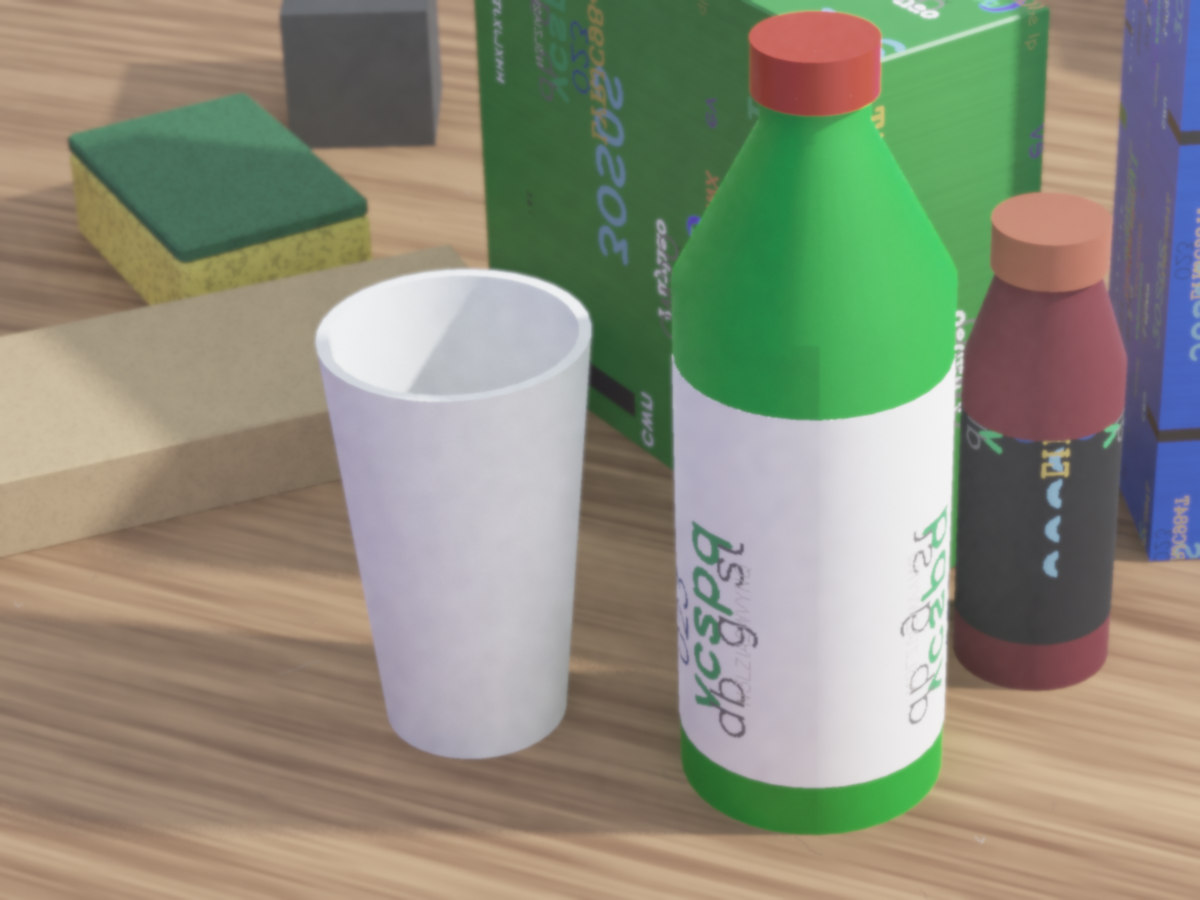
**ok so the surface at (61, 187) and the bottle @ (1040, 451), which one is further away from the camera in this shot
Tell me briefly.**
The surface at (61, 187) is more distant.

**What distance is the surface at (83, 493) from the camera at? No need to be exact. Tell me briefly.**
Roughly 89 centimetres.

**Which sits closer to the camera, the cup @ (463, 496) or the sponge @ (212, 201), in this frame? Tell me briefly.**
The cup is closer.

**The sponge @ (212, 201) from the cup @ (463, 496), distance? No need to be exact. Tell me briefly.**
Roughly 29 centimetres.

